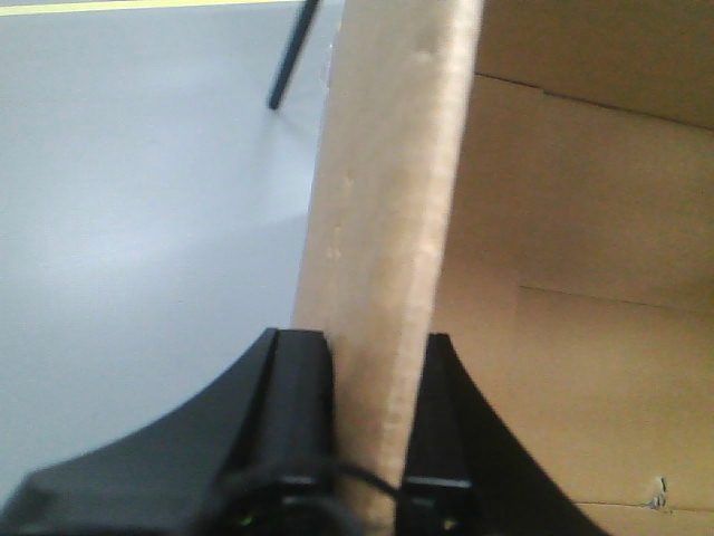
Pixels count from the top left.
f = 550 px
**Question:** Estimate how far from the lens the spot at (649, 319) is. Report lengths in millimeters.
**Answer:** 416

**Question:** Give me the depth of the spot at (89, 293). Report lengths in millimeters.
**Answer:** 1231

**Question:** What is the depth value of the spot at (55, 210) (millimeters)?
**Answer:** 1264

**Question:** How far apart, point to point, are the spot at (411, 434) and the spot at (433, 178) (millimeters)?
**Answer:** 41

